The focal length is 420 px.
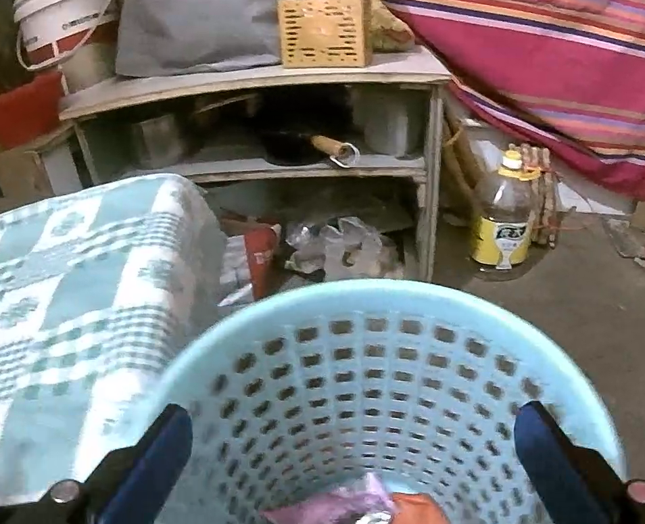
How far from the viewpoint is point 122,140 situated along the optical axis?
0.89m

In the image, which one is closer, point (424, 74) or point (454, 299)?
point (454, 299)

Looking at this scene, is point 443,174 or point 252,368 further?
point 443,174

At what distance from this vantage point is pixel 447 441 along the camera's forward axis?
1.010 ft

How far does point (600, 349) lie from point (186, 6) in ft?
3.88

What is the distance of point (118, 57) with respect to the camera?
0.87 meters

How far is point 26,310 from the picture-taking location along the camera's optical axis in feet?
1.04

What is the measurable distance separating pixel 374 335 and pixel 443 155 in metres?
0.84

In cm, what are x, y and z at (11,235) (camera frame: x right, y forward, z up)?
(-41.0, 43.4, 4.1)

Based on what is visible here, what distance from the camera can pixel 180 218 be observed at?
42.9cm

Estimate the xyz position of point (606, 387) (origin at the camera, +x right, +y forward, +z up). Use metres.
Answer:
(0.620, 0.726, -0.268)

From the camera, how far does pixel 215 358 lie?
0.24 m

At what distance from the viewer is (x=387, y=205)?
104.6 cm

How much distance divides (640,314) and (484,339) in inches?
38.67

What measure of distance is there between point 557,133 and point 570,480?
120.4 cm

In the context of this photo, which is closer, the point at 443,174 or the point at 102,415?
the point at 102,415

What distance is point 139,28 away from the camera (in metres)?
0.81

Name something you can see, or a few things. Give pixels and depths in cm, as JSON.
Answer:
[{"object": "purple foil wrapper", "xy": [329, 507], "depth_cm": 32.1}, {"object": "light blue perforated plastic basket", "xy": [389, 315], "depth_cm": 27.4}, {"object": "yellow label", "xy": [505, 220], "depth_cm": 95.0}, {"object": "small slotted wooden box", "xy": [325, 31], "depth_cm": 64.0}]
